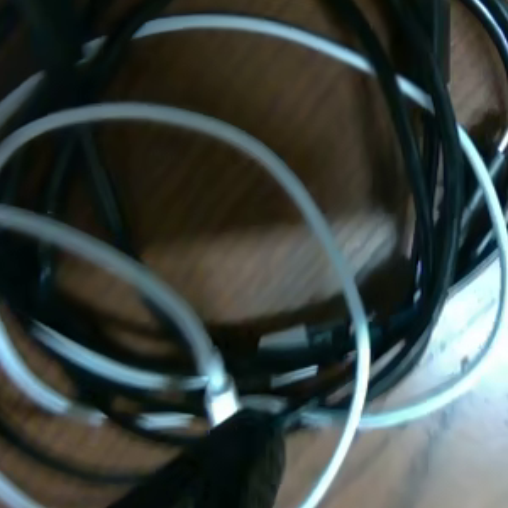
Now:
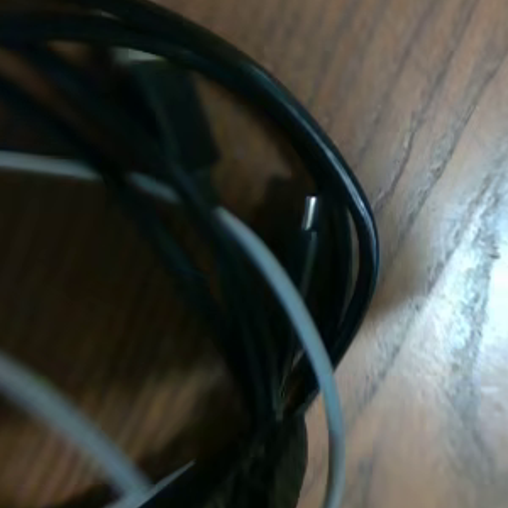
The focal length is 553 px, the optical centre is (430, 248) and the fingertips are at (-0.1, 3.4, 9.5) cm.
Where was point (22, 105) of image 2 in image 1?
[332, 3]
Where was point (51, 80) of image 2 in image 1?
out of view
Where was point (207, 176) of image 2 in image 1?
[448, 92]
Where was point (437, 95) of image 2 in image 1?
out of view
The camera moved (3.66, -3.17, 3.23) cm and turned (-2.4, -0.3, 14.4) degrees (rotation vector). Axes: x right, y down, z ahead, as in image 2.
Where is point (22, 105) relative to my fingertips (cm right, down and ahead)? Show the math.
In image 1: (332, 3)
Lens distortion: small
Corrected for the turn = (332, 3) rotated by (2.4, 0.3, -14.4) degrees = (271, 8)
Parallax in x = 271 - 22 = 249 px
Pixels from centre = 271 - 430 = -159 px
Depth = (focal length * move right - pixels from centre * move ahead) / parallax = (553 * 3.66 - (-159) * 3.23) / 249 = (2023.98 - (-513.57)) / 249 = 2537.55 / 249 = 10.2 cm
Right of the camera = (x - centre x) * depth / focal length = (22 - 430) * 10.2 / 553 = -7.5 cm
Down from the camera = (y - centre y) * depth / focal length = (105 - 248) * 10.2 / 553 = -2.6 cm
From the fingertips = (right, down, depth) - fingertips = (-7.5, -2.6, 10.2) - (-0.1, 3.4, 9.5) = (-7.4, -6.0, 0.7) cm
Between the fingers? no
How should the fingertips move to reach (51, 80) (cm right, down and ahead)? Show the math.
In image 1: out of view, so can't triangulate
Depth by eye ~ 9.9 cm
Right of the camera = (x - centre x) * depth / focal length = (51 - 430) * 9.9 / 553 = -6.8 cm
Down from the camera = (y - centre y) * depth / focal length = (80 - 248) * 9.9 / 553 = -3.0 cm
From the fingertips = (right, down, depth) - fingertips = (-6.8, -3.0, 9.9) - (-0.1, 3.4, 9.5) = (-6.7, -6.4, 0.4) cm
Between the fingers? no
